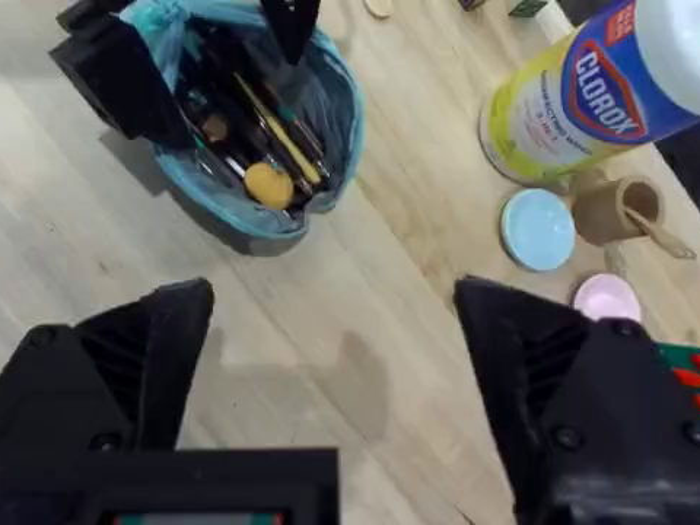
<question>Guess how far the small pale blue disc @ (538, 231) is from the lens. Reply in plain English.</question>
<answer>Its depth is about 519 millimetres.</answer>
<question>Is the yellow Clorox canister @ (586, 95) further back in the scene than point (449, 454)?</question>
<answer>no</answer>
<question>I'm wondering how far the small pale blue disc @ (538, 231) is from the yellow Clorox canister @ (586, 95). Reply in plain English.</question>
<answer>roughly 156 millimetres</answer>
